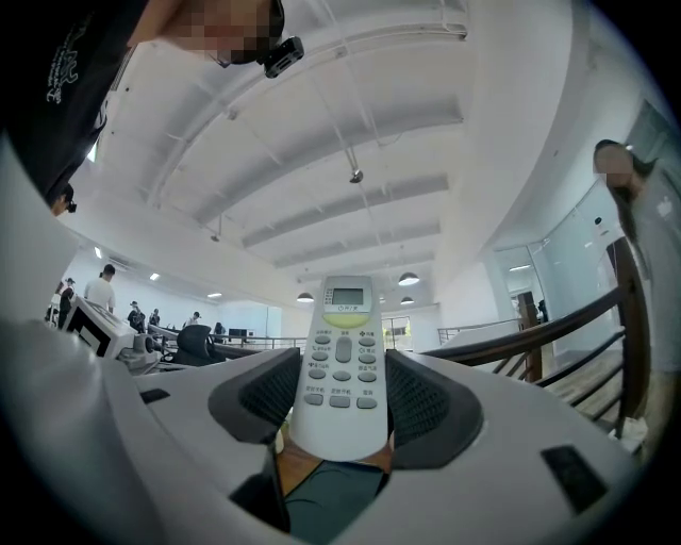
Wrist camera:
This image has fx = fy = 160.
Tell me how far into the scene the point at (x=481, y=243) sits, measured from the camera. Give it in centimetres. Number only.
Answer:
213
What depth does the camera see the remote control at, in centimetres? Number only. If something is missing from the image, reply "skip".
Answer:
10
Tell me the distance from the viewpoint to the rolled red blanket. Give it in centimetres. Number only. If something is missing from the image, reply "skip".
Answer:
skip
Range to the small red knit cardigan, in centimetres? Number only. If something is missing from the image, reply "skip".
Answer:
skip
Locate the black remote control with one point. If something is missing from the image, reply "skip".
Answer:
skip
